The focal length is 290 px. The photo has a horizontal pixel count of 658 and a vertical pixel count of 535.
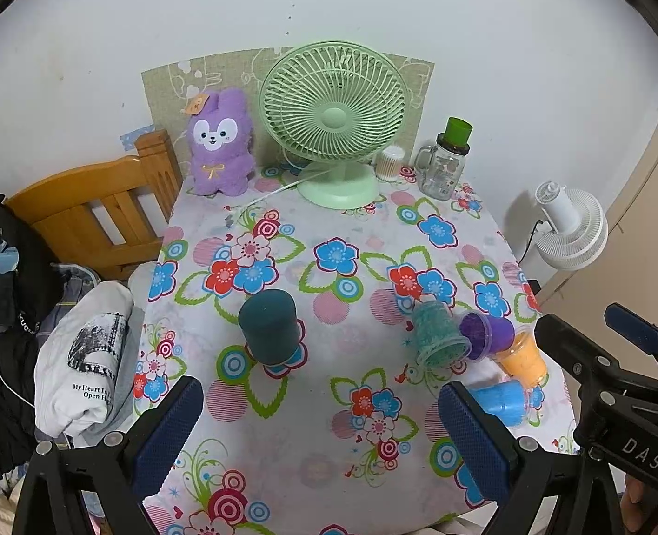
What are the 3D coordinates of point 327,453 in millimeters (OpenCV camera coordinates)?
(0, 225, 294)

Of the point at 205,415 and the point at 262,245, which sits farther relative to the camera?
the point at 262,245

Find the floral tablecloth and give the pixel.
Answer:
[325, 443]

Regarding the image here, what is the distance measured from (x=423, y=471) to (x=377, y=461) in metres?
0.07

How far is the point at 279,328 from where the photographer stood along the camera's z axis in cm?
29.0

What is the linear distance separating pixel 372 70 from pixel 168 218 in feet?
1.94

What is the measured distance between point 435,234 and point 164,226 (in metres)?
0.69

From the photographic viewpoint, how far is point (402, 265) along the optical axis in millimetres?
481

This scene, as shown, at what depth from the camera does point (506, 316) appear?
0.43 meters

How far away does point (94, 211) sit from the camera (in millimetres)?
595

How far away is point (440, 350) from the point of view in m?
0.36

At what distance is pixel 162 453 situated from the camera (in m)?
0.07

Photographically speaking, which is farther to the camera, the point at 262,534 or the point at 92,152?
the point at 92,152

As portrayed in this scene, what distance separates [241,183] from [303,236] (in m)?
0.19

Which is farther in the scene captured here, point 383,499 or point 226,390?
point 226,390

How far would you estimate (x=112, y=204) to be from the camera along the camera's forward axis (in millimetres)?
568

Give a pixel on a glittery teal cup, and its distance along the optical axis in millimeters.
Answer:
[438,340], 330 millimeters

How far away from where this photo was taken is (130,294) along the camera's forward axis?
58.9 cm

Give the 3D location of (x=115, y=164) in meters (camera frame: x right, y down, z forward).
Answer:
(-0.477, -0.250, 0.483)
